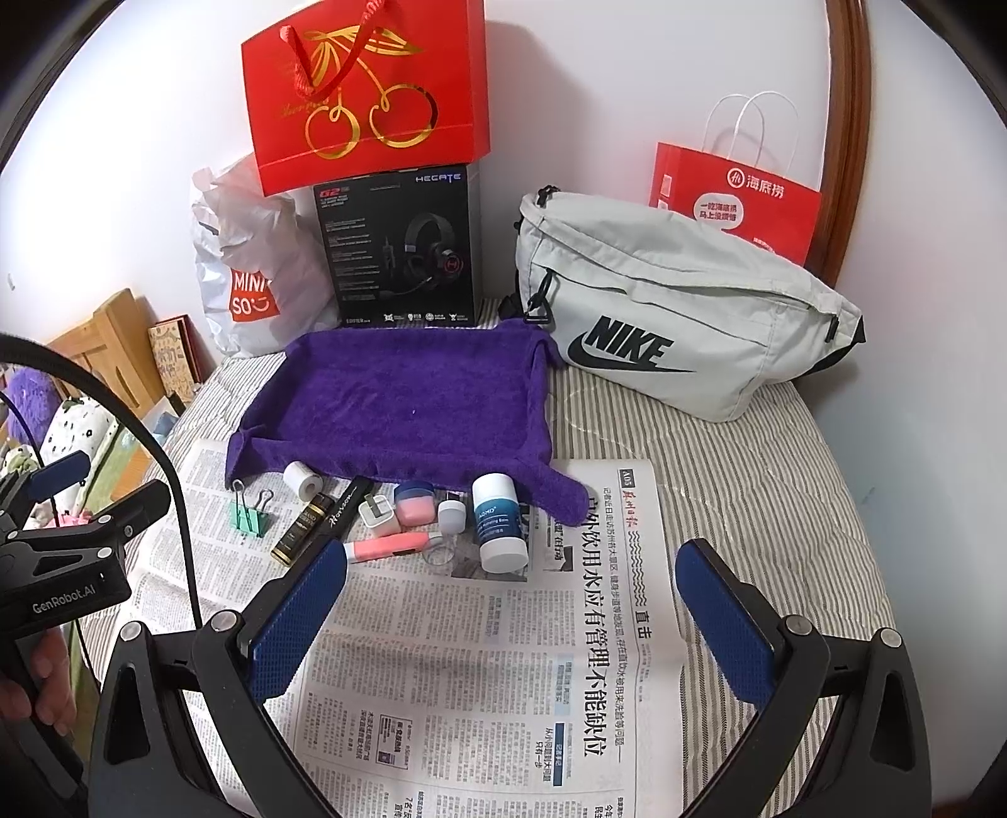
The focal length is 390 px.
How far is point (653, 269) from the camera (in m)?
0.375
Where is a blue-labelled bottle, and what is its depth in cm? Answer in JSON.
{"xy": [499, 523], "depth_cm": 28.2}
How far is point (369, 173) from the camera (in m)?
0.377
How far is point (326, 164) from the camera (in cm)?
35.7
